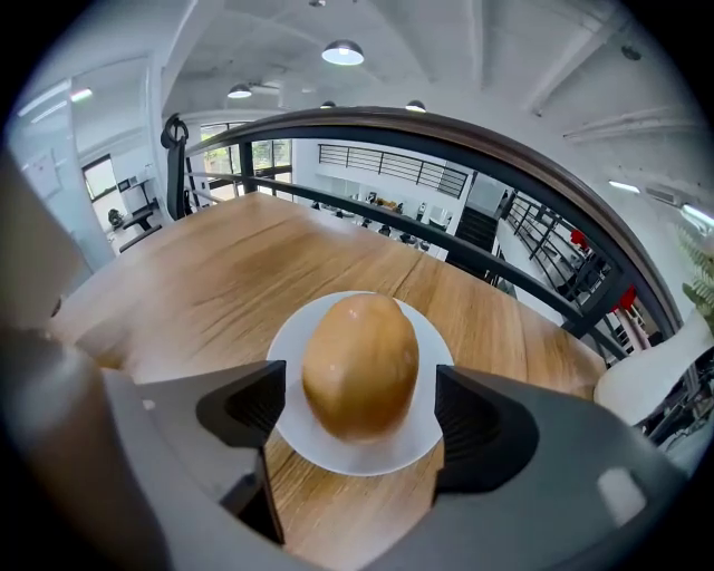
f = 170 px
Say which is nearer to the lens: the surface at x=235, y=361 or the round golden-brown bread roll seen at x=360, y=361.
round golden-brown bread roll seen at x=360, y=361
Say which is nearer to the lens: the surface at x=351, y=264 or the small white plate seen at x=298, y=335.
small white plate seen at x=298, y=335
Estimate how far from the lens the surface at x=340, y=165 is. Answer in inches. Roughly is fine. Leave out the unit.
188
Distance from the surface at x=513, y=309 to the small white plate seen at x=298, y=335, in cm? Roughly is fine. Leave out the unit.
30
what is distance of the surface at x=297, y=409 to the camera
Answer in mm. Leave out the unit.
99
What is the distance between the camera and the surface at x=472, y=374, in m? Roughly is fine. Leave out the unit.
0.06
